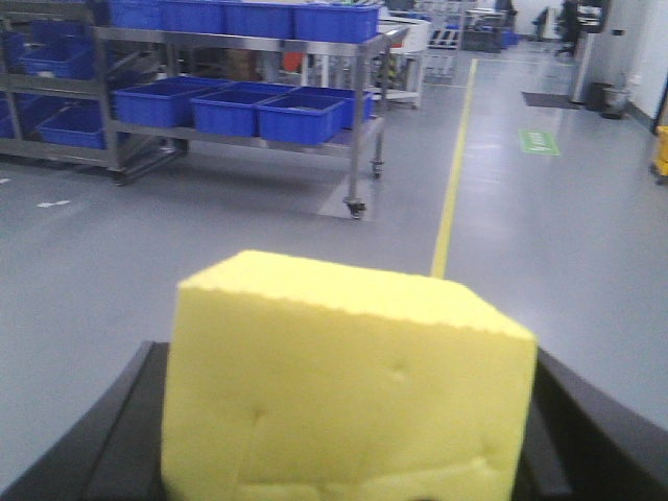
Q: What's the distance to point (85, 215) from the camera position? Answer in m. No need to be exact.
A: ~2.6 metres
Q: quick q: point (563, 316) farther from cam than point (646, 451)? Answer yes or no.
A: yes
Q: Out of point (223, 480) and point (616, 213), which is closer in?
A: point (223, 480)
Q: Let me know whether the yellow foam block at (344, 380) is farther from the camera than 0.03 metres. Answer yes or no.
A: yes
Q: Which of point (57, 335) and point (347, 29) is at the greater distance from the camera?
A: point (347, 29)
